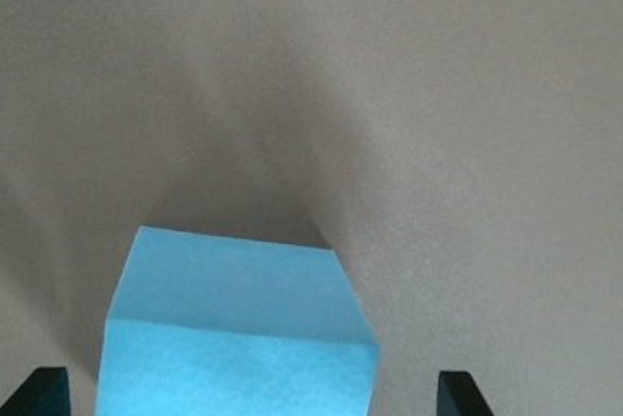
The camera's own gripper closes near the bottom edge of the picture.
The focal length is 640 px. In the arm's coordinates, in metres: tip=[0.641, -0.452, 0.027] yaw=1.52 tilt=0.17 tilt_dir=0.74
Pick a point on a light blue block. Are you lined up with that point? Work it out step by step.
Light blue block: pixel (242, 352)
Where the gripper would land: (253, 407)
Error right in the picture: about -0.003 m
Error up in the picture: about 0.030 m
Picture right, in the arm's axes = (cos(yaw), sin(yaw)) = (cos(1.52), sin(1.52)) = (0.051, 0.999)
Picture up, in the arm's axes = (-sin(yaw), cos(yaw)) = (-0.999, 0.051)
Move = error right * picture right + error up * picture up = -0.003 * (0.051, 0.999) + 0.030 * (-0.999, 0.051) = (-0.030, -0.001) m
New position = tip + move = (0.641, -0.452) + (-0.030, -0.001) = (0.611, -0.453) m
Distance to move = sqrt((-0.030)^2 + (-0.001)^2) = 0.030 m
Lined up (within 0.02 m)? 0.030 >= 0.02, so no
